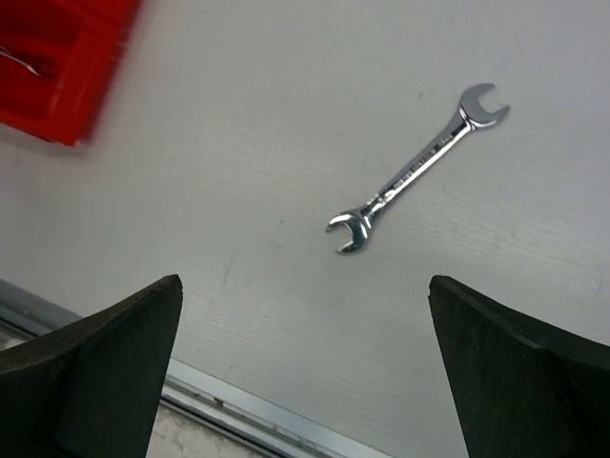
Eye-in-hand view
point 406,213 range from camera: 31.4 centimetres.
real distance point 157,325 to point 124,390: 2.5 centimetres.
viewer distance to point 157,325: 12.6 centimetres.
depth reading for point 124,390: 10.4 centimetres.
